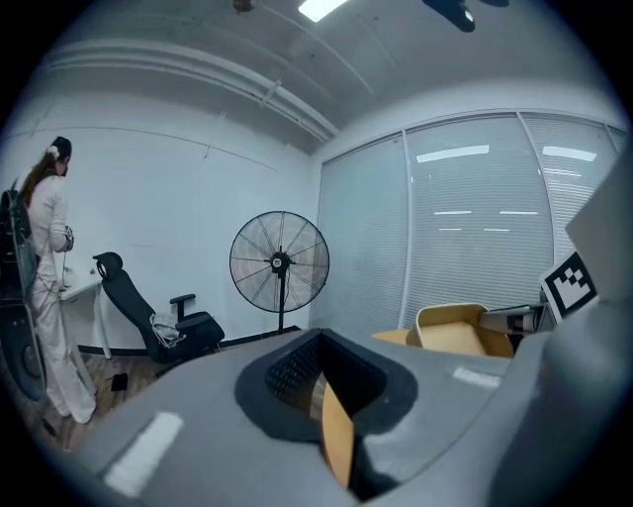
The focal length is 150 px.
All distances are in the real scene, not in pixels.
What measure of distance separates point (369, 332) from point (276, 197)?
1694 millimetres

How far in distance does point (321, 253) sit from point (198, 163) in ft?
4.67

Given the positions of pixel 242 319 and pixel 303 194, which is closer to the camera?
pixel 242 319

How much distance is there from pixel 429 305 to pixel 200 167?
2.24 metres

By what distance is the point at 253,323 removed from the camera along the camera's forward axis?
151.4 cm

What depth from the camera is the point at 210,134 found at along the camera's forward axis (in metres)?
1.04

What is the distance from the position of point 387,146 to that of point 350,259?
45.46 inches

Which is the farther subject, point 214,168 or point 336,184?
point 336,184

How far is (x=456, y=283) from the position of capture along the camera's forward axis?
0.79 m

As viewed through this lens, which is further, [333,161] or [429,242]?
[333,161]

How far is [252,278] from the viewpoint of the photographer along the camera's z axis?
3.413ft

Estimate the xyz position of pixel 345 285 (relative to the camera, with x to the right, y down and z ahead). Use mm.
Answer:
(263, 290, 1431)

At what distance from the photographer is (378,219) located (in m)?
1.23

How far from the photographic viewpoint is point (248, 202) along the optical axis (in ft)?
4.63

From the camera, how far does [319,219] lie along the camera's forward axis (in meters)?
1.73

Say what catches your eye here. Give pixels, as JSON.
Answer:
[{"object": "raised container", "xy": [459, 332]}]

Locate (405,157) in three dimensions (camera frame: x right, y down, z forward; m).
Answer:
(0.736, -0.839, 1.038)

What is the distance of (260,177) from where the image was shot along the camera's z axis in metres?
1.47
